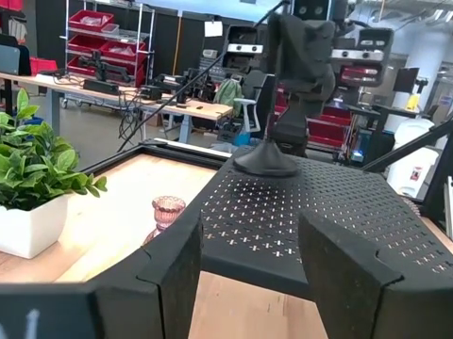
which direction should the gripper slide sideways so it gets closer to the potted plant?
A: left B: right
Answer:
A
Which 3D move takes the black perforated metal tray near (252, 205) to the potted plant near (10, 168), stated as camera left/right, up/down and forward/back distances?
A: left by 234 millimetres; down by 34 millimetres; forward by 21 millimetres B: right by 234 millimetres; down by 34 millimetres; forward by 21 millimetres C: right by 234 millimetres; up by 34 millimetres; forward by 21 millimetres D: left by 234 millimetres; up by 34 millimetres; forward by 21 millimetres
Answer:
D
